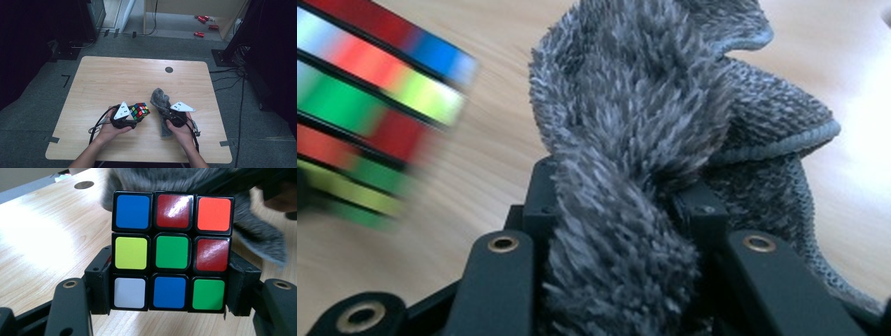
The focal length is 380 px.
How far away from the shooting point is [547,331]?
6.8 centimetres

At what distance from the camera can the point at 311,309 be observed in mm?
172

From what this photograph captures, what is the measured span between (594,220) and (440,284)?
133 millimetres

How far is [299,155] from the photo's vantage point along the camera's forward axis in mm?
114

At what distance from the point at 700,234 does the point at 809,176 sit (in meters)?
0.151

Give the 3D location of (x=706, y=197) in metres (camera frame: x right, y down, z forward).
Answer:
(0.024, 0.006, 0.081)

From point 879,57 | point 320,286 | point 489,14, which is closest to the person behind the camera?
point 320,286

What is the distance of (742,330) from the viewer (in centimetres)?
6.5

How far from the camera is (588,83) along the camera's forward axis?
0.091 meters

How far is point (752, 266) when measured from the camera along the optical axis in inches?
2.57

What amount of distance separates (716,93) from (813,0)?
312 mm

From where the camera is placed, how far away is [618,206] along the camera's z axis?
73 mm

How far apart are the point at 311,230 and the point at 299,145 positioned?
0.120 m

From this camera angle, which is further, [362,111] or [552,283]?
[362,111]

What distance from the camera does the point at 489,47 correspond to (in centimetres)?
32.6

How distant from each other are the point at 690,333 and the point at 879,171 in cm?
17.5

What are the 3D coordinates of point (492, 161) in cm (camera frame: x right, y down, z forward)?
(-6.3, -0.4, 22.8)

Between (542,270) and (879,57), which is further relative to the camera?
(879,57)

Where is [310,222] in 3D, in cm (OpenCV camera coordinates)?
(-16.4, 3.2, 20.8)

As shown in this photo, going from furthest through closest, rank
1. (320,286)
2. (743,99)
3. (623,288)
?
(320,286) > (743,99) > (623,288)

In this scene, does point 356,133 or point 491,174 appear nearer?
point 356,133

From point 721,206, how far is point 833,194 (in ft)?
0.470

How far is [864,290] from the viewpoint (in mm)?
155
